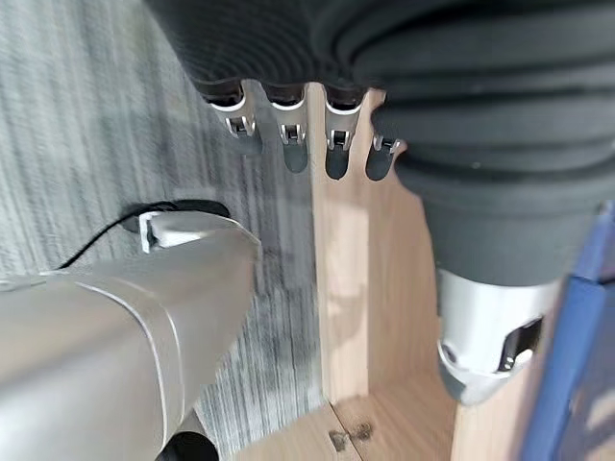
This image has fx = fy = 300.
[request] Please verify whether the lens is less than 30 centimetres from the point at column 10, row 252. Answer yes or no.
[reply] No
[request] Please tell me whether the point at column 348, row 284 or the point at column 18, row 200 is farther from the camera.
[reply] The point at column 348, row 284
[request] Calculate the distance from the point at column 111, row 189 to the point at column 348, row 284.
[reply] 50.3 centimetres
